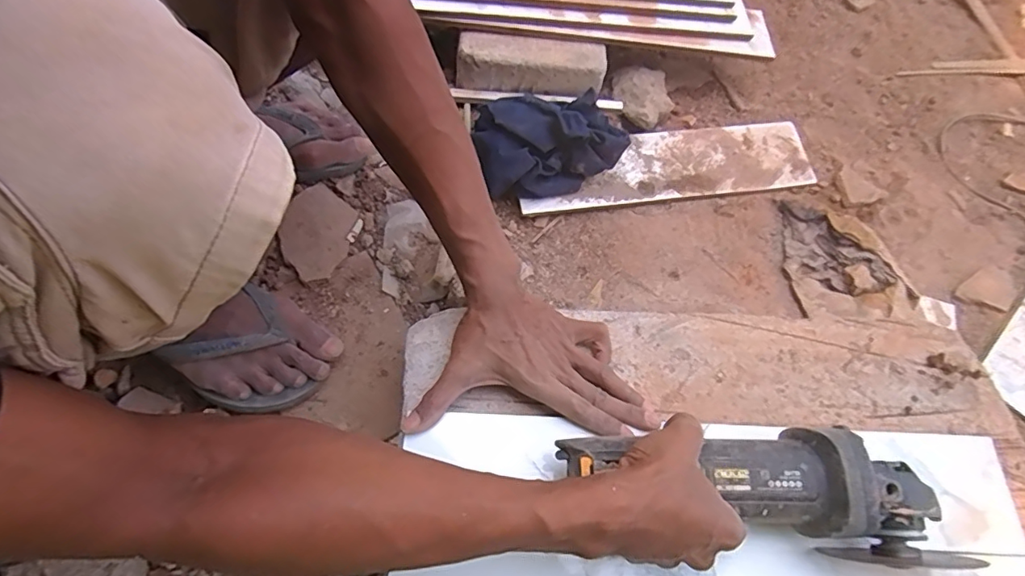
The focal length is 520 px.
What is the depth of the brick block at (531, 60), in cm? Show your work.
Opposite edges: (456, 59), (606, 73)
Actual span ≈ 18.9 cm
Span in pixels = √((606 - 456)² + (73 - 59)²) = 151 px
Depth = focal length · actual span / span in pixels = 520 · 18.9 / 151 = 65.1 cm
